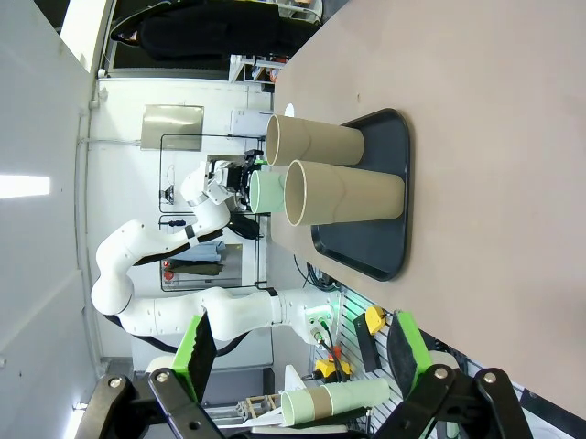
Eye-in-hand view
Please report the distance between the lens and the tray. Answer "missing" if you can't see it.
0.49 m.
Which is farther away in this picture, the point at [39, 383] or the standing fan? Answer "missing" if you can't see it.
missing
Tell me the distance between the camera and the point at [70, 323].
3.08 m.
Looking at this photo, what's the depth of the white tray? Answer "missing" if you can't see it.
missing
